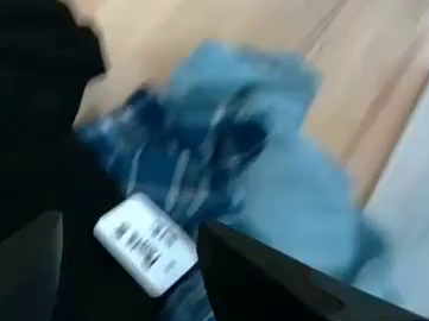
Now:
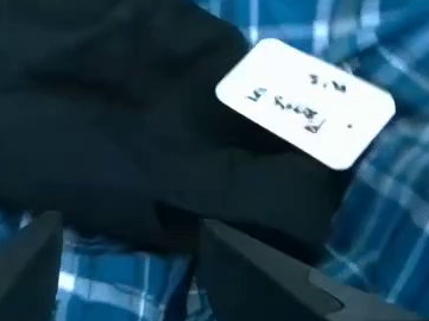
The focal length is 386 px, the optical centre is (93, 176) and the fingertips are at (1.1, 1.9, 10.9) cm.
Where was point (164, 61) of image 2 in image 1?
[67, 192]
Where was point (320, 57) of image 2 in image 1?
[167, 214]
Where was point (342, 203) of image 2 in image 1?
[160, 317]
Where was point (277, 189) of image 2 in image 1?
[120, 300]
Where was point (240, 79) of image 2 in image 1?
[115, 217]
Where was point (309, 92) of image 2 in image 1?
[155, 236]
